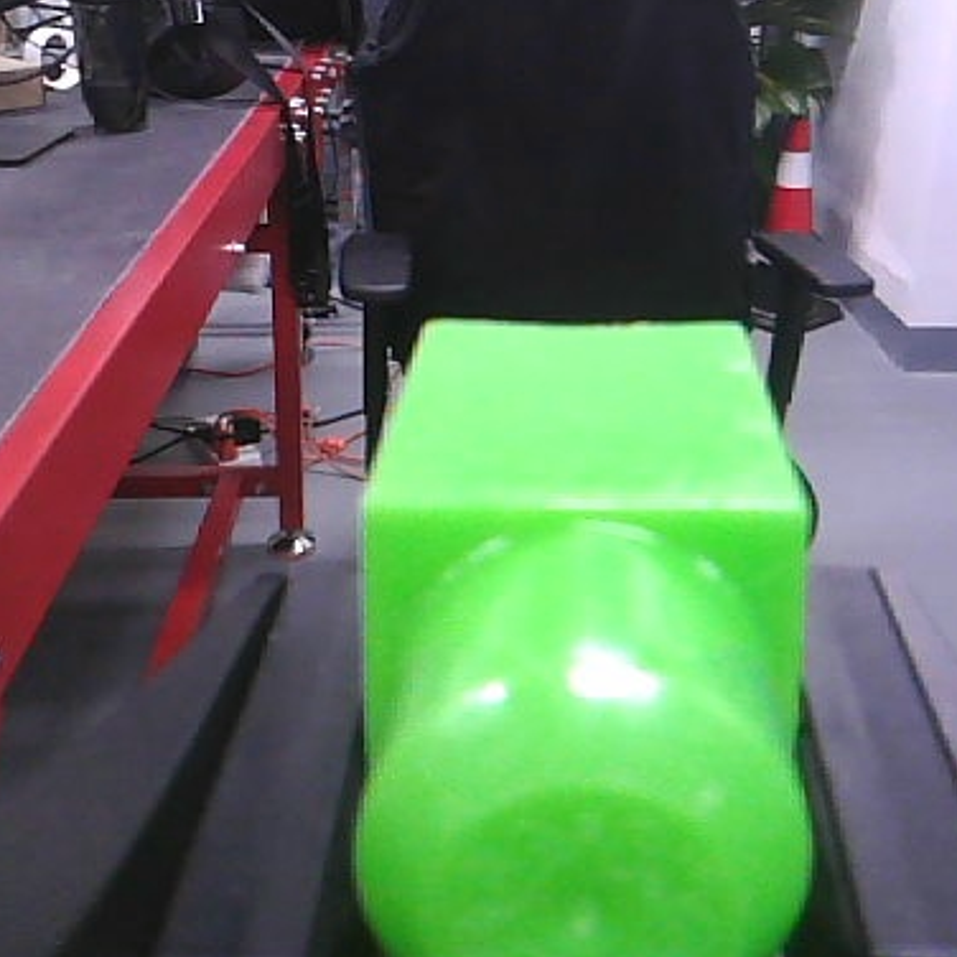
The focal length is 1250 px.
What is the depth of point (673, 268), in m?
1.785
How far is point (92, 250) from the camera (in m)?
1.142
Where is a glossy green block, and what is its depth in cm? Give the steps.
Location: (589, 505)
Endpoints: (365, 642), (803, 642)
Size in the image = 803 - 365 = 438 px
Physical size ≈ 3.1 cm
Depth = focal length · physical size / size in the image = 1250 · 3.1 / 438 = 8.8 cm
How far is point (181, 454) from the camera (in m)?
2.303
